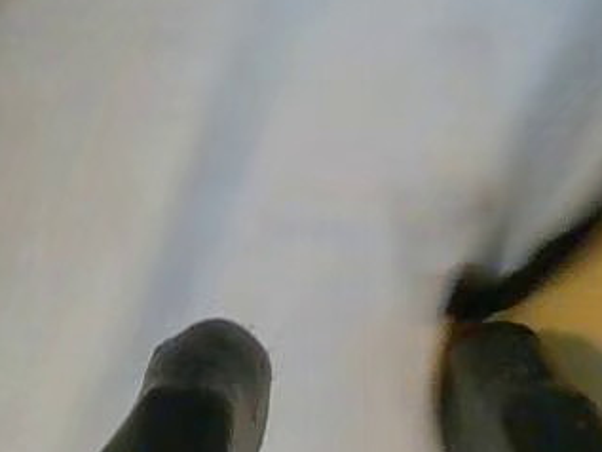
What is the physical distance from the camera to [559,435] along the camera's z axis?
0.223ft

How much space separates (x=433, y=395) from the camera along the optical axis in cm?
9.4

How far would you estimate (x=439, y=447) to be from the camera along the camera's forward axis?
0.090 meters

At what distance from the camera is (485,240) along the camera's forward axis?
0.105 meters

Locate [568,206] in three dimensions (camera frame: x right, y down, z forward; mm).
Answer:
(34, -2, 97)

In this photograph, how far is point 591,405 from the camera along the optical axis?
7.1 centimetres

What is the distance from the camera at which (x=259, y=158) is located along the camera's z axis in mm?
198

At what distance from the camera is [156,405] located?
7.3 cm

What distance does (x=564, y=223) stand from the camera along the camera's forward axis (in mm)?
97

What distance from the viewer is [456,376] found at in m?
0.085
